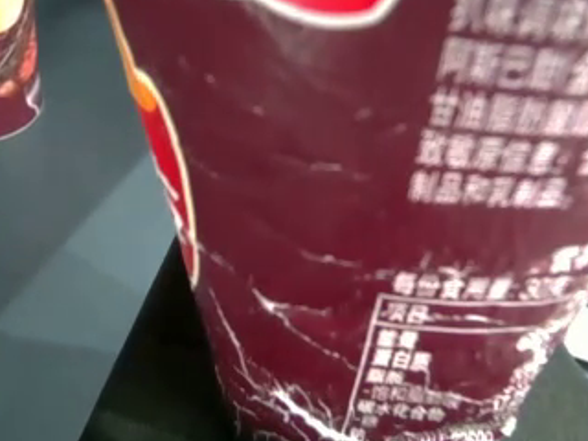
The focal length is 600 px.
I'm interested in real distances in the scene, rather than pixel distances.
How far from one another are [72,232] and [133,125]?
85mm

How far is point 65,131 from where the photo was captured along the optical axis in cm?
32.8

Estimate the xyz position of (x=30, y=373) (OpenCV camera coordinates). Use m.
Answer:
(-0.105, 0.061, 0.237)

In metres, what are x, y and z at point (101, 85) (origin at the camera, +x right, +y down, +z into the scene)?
(-0.117, -0.082, 0.360)

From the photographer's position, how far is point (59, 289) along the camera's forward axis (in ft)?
0.867

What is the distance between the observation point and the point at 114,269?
279 mm

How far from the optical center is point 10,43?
0.279 metres

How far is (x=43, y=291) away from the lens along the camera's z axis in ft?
0.858

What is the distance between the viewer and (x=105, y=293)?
26.9cm

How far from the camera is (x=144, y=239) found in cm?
29.4

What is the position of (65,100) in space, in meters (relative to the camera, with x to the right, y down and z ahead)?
(-0.134, -0.070, 0.345)

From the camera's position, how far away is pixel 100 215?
0.974ft

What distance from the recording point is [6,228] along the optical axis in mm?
278
